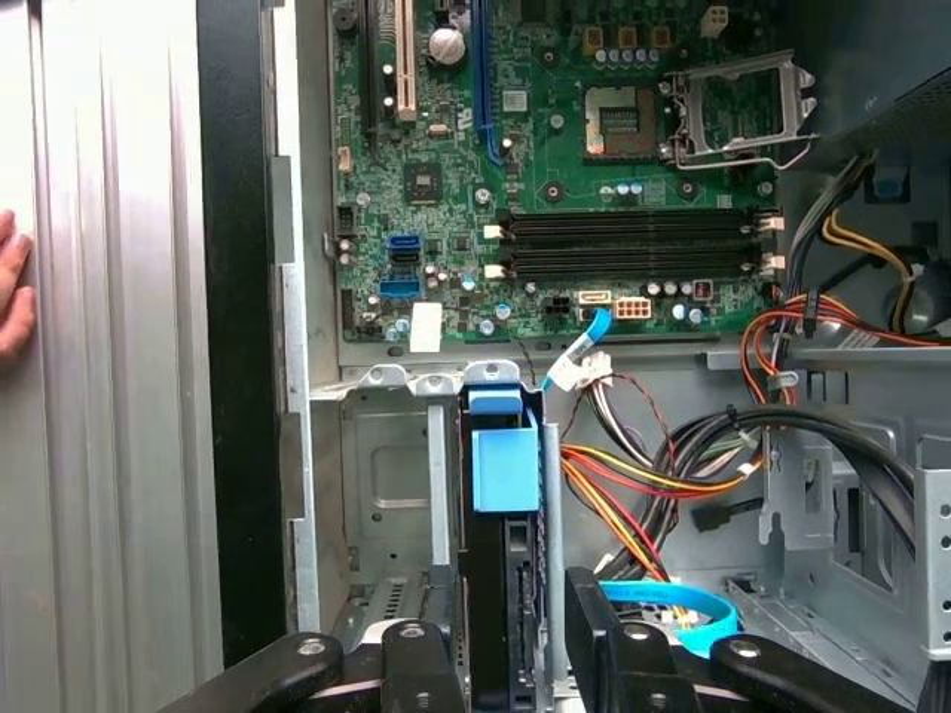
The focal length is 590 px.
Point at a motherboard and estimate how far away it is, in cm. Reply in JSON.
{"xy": [550, 162], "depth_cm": 32.1}
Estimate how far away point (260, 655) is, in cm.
10.1
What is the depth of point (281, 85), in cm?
17.1
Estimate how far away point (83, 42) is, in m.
0.336
